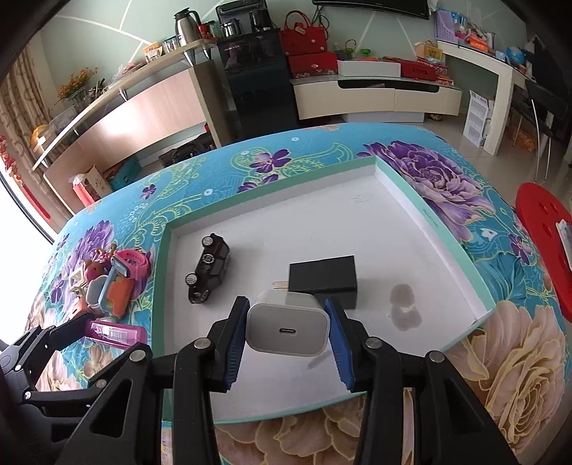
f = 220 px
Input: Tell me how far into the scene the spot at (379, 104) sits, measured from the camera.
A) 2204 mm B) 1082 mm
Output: B) 1082 mm
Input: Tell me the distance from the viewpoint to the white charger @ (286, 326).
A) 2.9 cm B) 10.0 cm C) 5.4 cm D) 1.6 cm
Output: B) 10.0 cm
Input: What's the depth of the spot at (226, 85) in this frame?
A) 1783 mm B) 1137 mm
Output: B) 1137 mm
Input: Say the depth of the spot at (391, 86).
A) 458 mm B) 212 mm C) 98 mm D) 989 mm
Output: D) 989 mm
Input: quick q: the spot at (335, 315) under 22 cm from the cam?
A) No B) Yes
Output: B) Yes
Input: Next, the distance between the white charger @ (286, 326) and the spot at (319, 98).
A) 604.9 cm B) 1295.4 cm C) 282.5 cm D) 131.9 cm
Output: D) 131.9 cm
